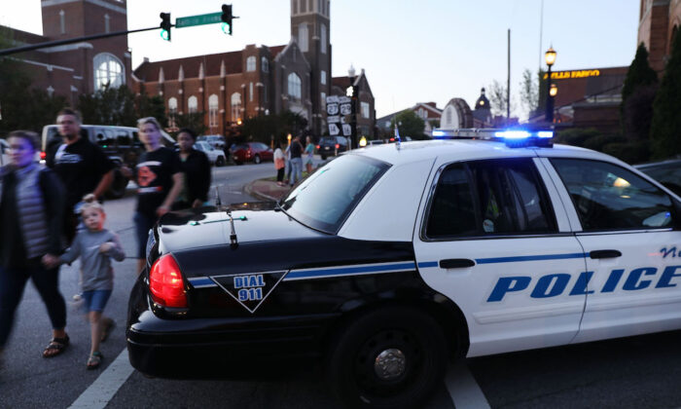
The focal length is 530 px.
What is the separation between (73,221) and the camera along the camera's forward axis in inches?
189

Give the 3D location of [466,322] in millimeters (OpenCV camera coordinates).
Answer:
(747, 701, 3125)

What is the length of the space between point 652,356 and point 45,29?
58.5m

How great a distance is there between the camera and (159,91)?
72375 millimetres

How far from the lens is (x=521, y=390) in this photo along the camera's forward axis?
344 cm

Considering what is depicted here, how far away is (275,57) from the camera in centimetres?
6488

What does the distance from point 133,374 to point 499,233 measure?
268 cm

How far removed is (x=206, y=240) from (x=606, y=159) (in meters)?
2.69

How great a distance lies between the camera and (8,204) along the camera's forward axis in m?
3.66

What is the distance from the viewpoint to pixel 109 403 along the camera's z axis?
329 centimetres

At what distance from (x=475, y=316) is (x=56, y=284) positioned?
3.14 m

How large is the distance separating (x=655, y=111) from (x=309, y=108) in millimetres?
58201

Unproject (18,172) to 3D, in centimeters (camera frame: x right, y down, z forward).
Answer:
(-224, -22, 367)

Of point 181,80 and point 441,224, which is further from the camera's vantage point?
point 181,80

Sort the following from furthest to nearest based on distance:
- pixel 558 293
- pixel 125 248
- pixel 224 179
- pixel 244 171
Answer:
pixel 244 171 → pixel 224 179 → pixel 125 248 → pixel 558 293

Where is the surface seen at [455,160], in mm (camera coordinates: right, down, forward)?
(721, -277, 3295)

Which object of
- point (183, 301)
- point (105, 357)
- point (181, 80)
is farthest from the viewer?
point (181, 80)

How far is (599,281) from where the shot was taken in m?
3.36

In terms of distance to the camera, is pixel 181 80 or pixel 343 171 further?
pixel 181 80

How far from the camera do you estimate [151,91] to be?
73188mm

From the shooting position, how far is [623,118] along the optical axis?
22.4 meters

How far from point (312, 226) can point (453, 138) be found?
1.75 metres

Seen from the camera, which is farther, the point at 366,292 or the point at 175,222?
the point at 175,222
